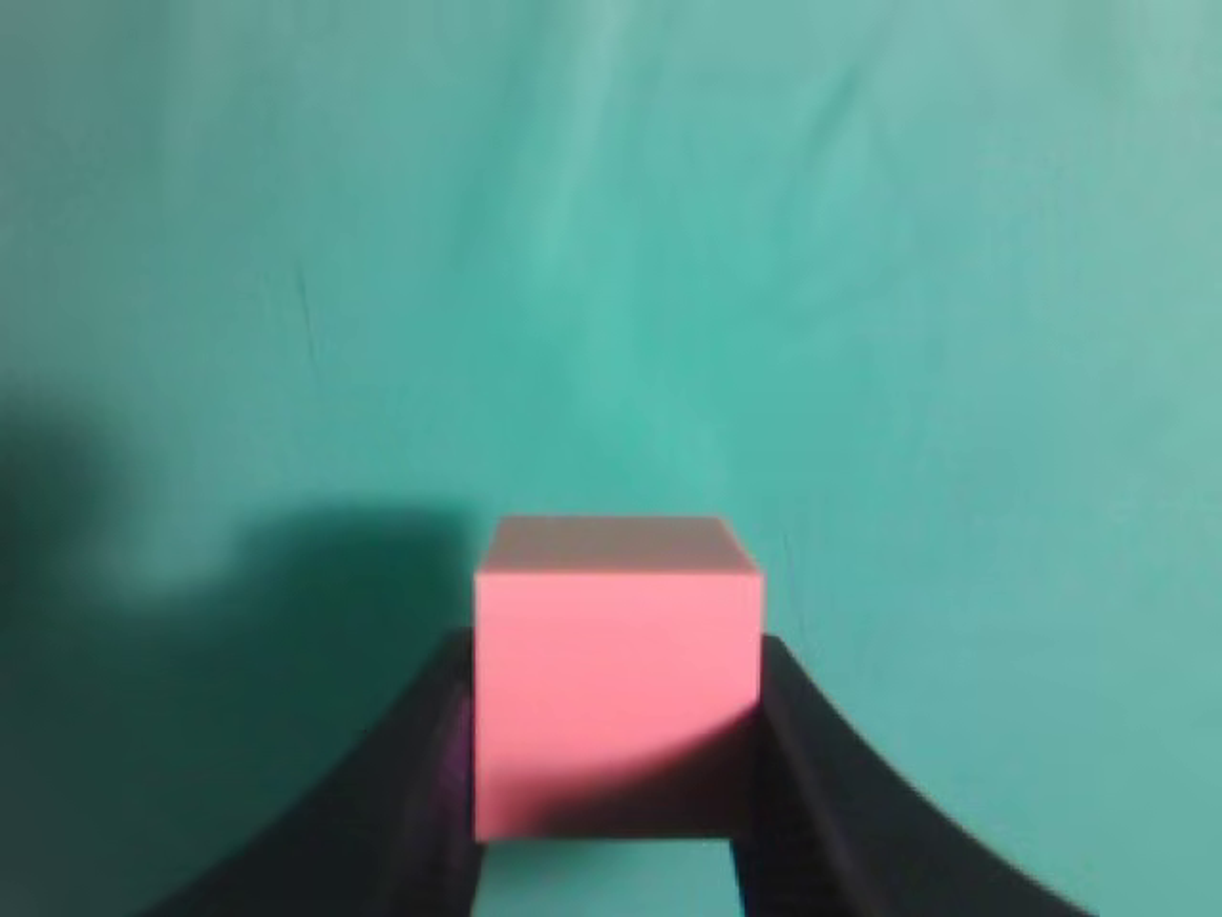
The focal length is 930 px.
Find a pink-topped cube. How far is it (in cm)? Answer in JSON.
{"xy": [617, 621], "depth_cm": 9.9}
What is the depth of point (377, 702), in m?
0.226
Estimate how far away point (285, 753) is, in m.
0.234
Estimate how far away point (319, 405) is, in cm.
21.7
